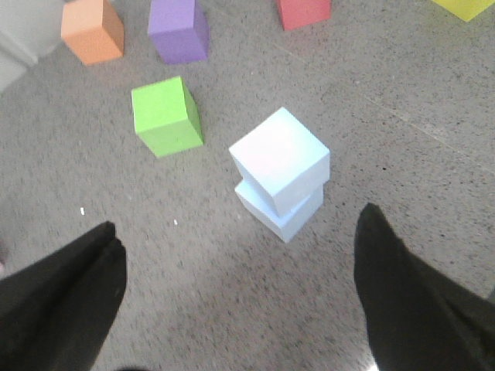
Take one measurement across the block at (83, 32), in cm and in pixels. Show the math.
Actual span ≈ 8.5 cm
Opposite edges: (61, 32), (124, 32)
Apparent span = 124 − 61 = 63 px
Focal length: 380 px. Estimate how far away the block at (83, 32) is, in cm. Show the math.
Depth = focal length × actual span ÷ apparent span = 380 × 8.5 ÷ 63 = 51.3 cm
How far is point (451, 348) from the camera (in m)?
0.065
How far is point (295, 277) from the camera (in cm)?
37.5
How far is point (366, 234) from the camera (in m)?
0.100
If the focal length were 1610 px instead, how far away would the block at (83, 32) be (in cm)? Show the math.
Depth = focal length × actual span ÷ apparent span = 1610 × 8.5 ÷ 63 = 217.2 cm
